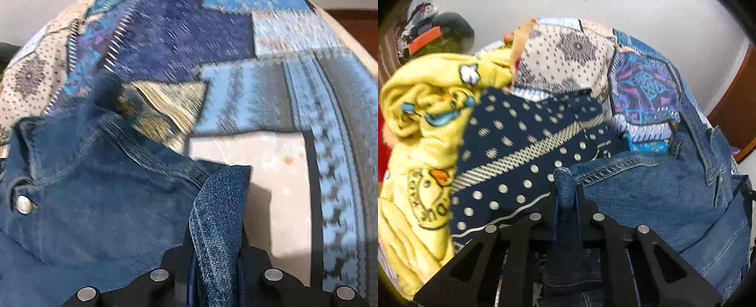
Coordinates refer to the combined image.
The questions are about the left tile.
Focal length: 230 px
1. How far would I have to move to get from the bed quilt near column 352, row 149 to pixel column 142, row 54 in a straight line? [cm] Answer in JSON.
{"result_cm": 29.0}
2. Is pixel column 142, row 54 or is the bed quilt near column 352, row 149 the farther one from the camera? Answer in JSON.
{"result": "pixel column 142, row 54"}
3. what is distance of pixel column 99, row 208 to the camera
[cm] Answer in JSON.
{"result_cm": 16.3}
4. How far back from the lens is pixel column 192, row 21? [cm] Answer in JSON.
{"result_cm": 33.1}
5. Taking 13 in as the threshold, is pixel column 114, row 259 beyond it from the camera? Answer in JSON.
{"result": false}
